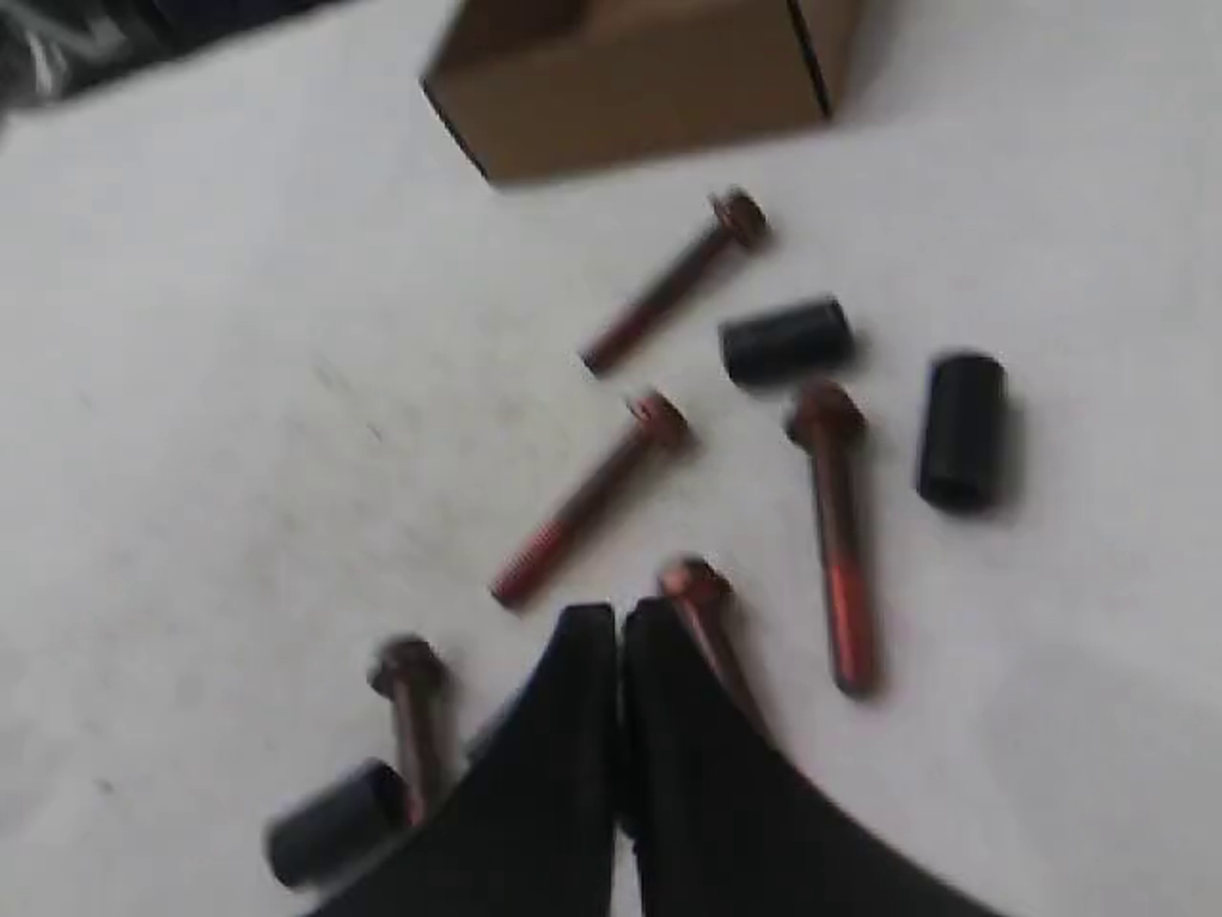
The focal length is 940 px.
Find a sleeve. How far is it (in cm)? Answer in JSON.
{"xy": [785, 341], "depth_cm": 24.4}
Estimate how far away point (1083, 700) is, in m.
0.18
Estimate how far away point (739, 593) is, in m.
0.22
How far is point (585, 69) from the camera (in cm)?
31.8
